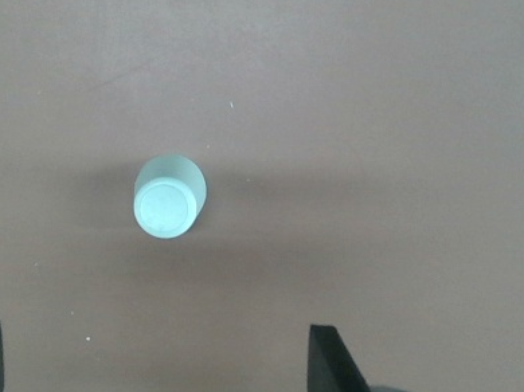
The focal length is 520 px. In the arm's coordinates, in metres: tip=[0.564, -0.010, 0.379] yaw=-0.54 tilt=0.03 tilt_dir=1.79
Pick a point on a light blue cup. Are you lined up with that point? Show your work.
Light blue cup: pixel (169, 183)
Where the gripper would land: (187, 182)
Gap right in the picture ≈ -0.015 m
Gap up in the picture ≈ 0.002 m
Picture right, in the arm's axes = (cos(yaw), sin(yaw)) = (cos(-0.54), sin(-0.54)) = (0.858, -0.514)
Picture up, in the arm's axes = (-sin(yaw), cos(yaw)) = (0.514, 0.858)
Move = gap right · picture right + gap up · picture up = -0.015 · (0.858, -0.514) + 0.002 · (0.514, 0.858) = (-0.012, 0.009) m
Target = tip + move = (0.564, -0.010) + (-0.012, 0.009) = (0.552, -0.001) m
Length of the move = √((-0.012)² + 0.009²) = 0.015 m
Lined up (within 0.02 m)? 0.015 < 0.02, so yes
